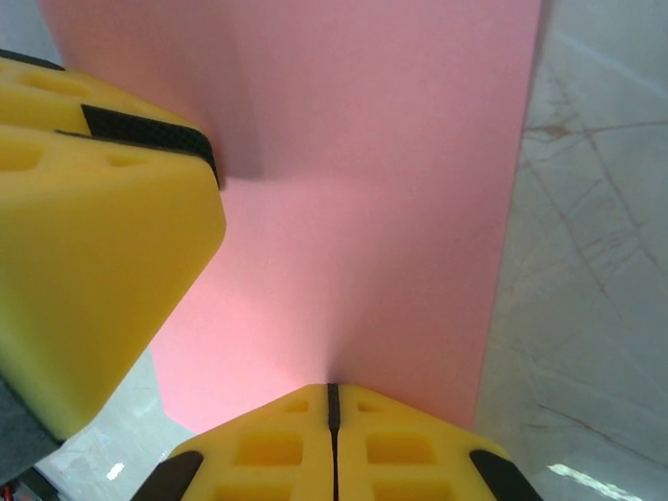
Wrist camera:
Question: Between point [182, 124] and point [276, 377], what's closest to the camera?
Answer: point [182, 124]

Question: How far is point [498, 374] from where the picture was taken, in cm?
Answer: about 6.9 centimetres

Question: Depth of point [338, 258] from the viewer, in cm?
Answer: about 7.7 centimetres

